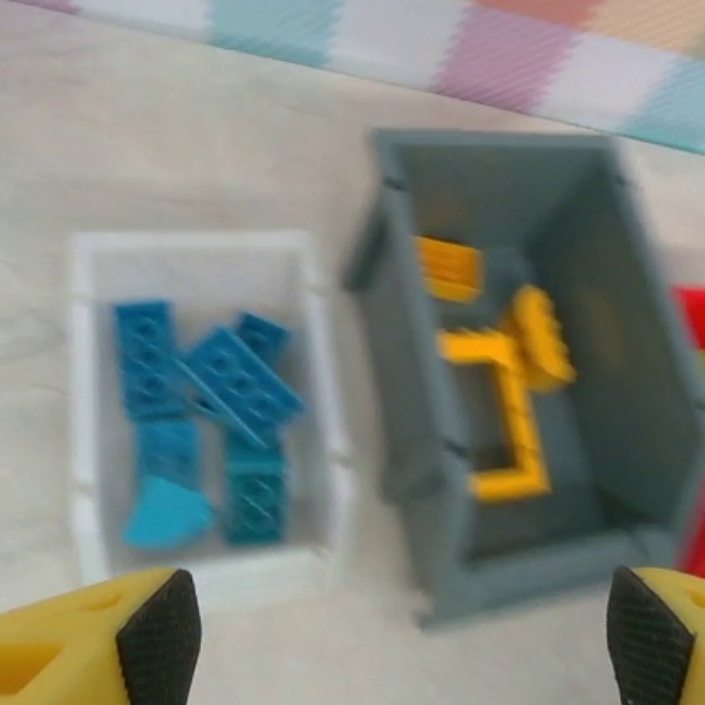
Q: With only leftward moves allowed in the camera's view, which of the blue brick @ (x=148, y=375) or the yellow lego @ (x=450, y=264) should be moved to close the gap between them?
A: the yellow lego
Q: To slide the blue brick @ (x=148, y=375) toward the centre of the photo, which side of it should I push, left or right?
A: left
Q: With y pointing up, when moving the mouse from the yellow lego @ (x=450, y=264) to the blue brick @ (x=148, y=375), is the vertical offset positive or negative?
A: negative
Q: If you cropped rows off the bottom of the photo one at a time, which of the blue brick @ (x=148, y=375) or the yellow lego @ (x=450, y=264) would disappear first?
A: the blue brick
